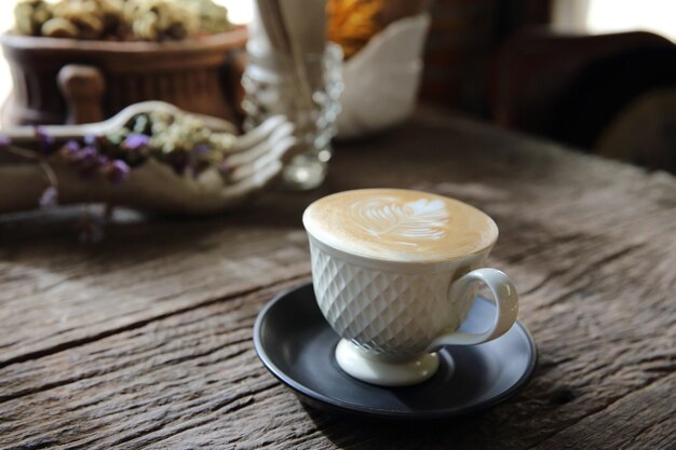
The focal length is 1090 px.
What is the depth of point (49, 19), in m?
0.856
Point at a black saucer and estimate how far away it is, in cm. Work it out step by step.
Position in the image: (431, 398)
Endpoints: (256, 349), (528, 379)
Apparent size = sqrt((528 - 256)^2 + (379 - 349)^2) = 274 px
True size ≈ 14.7 cm
Distance = focal length * true size / apparent size = 1090 * 14.7 / 274 = 58.5 cm
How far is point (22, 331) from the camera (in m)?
0.630
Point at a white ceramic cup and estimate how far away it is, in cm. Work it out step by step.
Position in the image: (403, 308)
Endpoints: (319, 305), (517, 310)
Apparent size = sqrt((517 - 319)^2 + (310 - 305)^2) = 198 px
True size ≈ 10.1 cm
Distance = focal length * true size / apparent size = 1090 * 10.1 / 198 = 55.6 cm
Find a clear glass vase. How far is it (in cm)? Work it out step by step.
Position in the image: (303, 114)
Endpoints: (283, 60), (318, 186)
Apparent size = sqrt((318 - 283)^2 + (186 - 60)^2) = 131 px
True size ≈ 10.6 cm
Distance = focal length * true size / apparent size = 1090 * 10.6 / 131 = 88.2 cm
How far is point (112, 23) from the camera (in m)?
0.871
